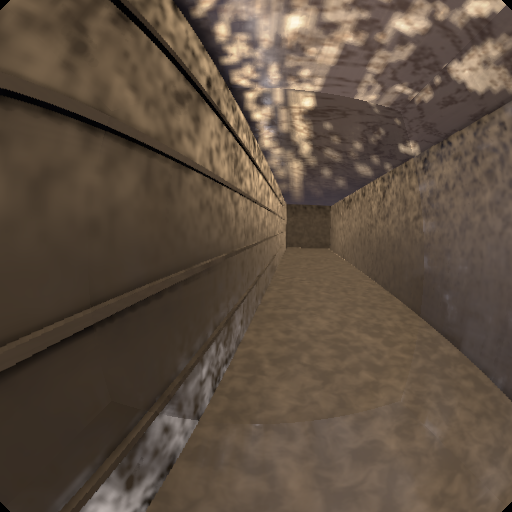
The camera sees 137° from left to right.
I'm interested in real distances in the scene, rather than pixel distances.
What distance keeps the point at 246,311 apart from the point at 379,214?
4.132ft

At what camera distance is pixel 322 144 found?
0.911 meters

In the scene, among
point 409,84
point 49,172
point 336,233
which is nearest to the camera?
point 49,172

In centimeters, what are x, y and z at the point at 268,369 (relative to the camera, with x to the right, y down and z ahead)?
(3.5, 31.5, 53.6)

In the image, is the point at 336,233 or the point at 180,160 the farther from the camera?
the point at 336,233

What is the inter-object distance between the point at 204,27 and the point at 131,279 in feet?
1.586

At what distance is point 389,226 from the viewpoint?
1248mm

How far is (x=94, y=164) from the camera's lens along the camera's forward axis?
0.501 ft

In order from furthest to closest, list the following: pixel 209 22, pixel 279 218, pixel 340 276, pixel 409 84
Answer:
pixel 279 218 → pixel 340 276 → pixel 409 84 → pixel 209 22

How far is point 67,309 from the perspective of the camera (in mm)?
132

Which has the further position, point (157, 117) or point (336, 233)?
point (336, 233)

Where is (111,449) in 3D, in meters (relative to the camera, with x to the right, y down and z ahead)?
(-0.172, 0.230, 0.136)

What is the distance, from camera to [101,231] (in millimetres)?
175

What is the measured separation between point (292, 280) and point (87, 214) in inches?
57.29

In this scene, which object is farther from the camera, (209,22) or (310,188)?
(310,188)

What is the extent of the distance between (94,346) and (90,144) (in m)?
0.198

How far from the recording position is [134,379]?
211 millimetres

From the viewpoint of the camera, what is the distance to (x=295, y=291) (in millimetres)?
1266

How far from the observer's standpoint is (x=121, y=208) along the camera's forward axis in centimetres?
20.1

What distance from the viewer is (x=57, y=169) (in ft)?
0.369

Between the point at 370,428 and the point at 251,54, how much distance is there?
2.804 ft

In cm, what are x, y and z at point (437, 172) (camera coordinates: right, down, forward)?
(80.1, -36.9, 65.4)

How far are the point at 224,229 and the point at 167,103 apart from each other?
1.154 feet
